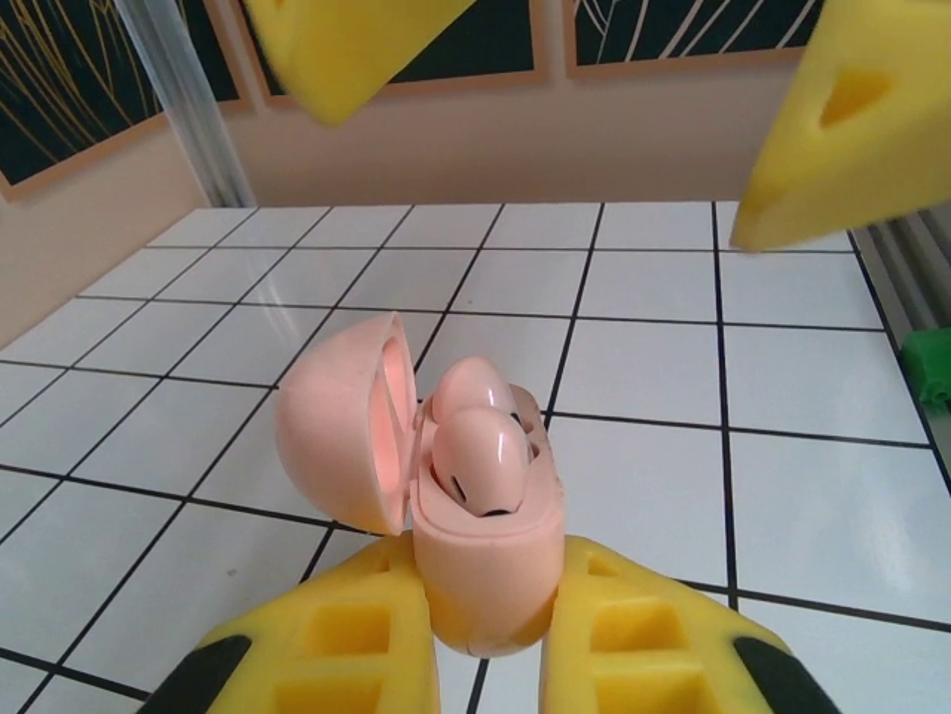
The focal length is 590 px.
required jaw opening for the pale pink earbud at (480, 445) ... 1.2 centimeters
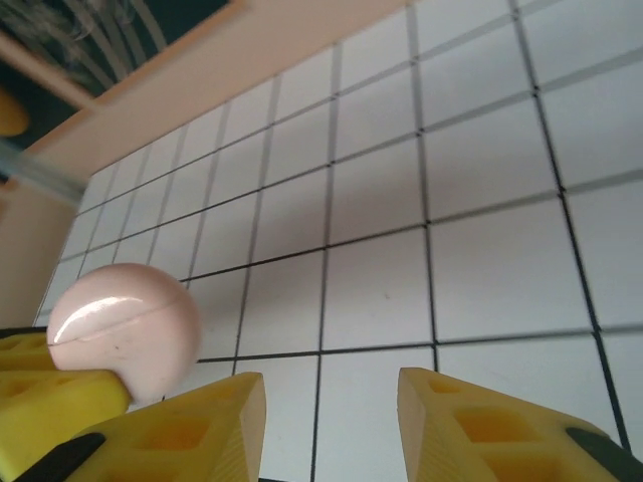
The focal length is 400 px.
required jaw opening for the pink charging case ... 4.7 centimeters
